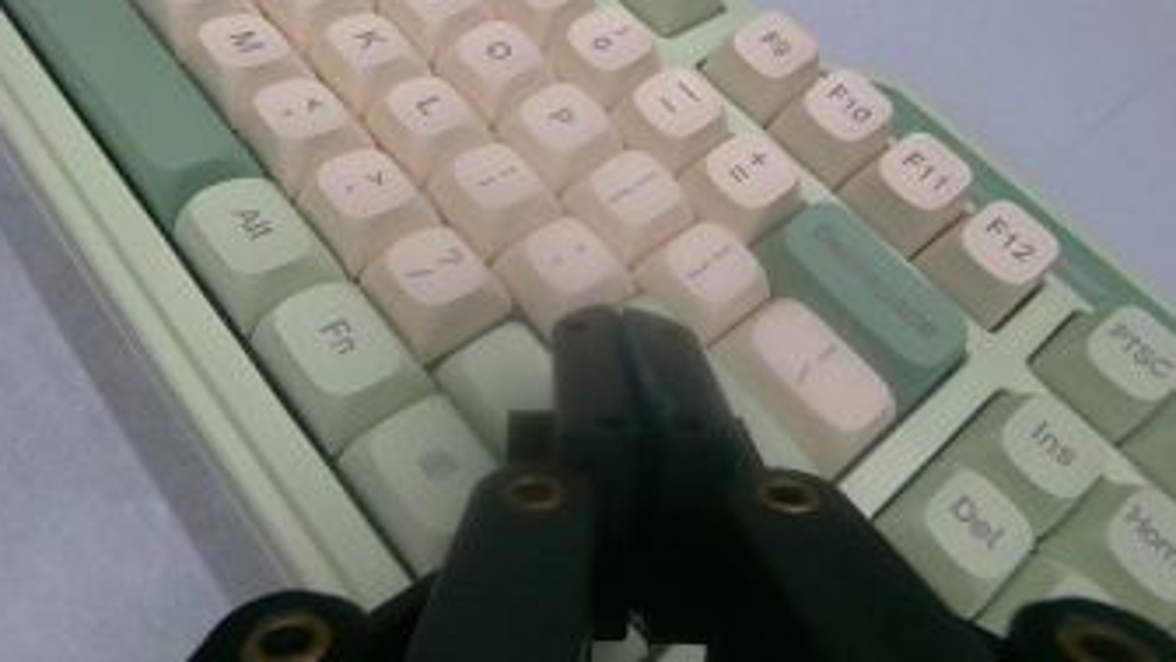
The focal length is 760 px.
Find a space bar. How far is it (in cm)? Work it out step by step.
Position in the image: (169, 141)
Edges: (60, 87), (146, 26)
Span in the image = sqrt((146 - 60)^2 + (87 - 26)^2) = 105 px
True span ≈ 1.8 cm
Distance from the camera = focal length * true span / span in the image = 760 * 1.8 / 105 = 13.0 cm
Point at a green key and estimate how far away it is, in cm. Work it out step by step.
Position in the image: (834, 267)
Edges: (785, 226), (945, 373)
Span in the image = sqrt((945 - 785)^2 + (373 - 226)^2) = 217 px
True span ≈ 3.5 cm
Distance from the camera = focal length * true span / span in the image = 760 * 3.5 / 217 = 12.3 cm
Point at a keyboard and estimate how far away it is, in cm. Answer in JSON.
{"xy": [379, 145], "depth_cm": 13.2}
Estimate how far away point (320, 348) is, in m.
0.105
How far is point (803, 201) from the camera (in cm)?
13.9
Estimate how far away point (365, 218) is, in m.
0.117
